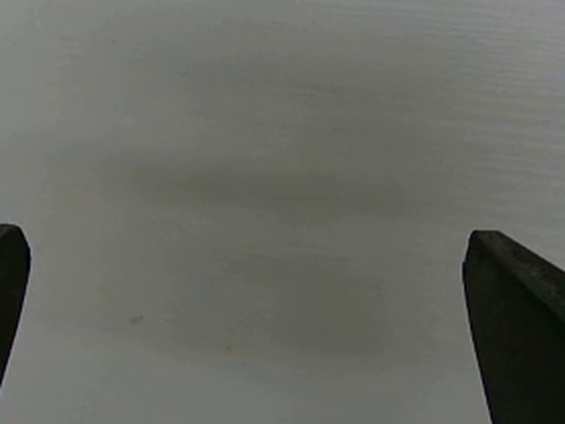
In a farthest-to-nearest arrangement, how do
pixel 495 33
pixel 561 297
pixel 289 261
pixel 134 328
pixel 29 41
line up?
1. pixel 134 328
2. pixel 289 261
3. pixel 29 41
4. pixel 495 33
5. pixel 561 297

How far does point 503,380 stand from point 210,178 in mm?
174

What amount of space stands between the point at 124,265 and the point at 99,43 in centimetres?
8.6

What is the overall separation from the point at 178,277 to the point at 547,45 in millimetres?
156

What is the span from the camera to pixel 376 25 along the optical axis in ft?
0.835

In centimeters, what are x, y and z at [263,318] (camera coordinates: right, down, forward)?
(-0.7, 4.0, 30.6)

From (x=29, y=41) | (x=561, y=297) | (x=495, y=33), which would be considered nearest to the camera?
(x=561, y=297)

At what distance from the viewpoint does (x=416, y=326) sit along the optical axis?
0.298 m

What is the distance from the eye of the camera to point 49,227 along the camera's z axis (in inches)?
11.96

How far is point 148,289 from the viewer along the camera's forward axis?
0.308 metres

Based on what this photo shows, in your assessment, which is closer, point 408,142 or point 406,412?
point 408,142

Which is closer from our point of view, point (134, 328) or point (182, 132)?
point (182, 132)

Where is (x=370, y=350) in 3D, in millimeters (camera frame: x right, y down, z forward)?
(33, 52, 305)

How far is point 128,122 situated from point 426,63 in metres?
0.106

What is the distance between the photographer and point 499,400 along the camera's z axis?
13.0 centimetres

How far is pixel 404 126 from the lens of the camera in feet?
0.877

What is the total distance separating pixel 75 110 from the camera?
11.11 inches

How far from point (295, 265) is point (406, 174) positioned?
0.054 m

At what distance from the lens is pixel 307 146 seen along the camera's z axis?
0.275 meters

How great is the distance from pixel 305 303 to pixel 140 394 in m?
0.084

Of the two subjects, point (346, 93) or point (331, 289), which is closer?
point (346, 93)

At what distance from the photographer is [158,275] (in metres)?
0.305

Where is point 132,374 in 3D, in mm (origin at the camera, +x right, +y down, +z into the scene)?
(-61, 66, 326)
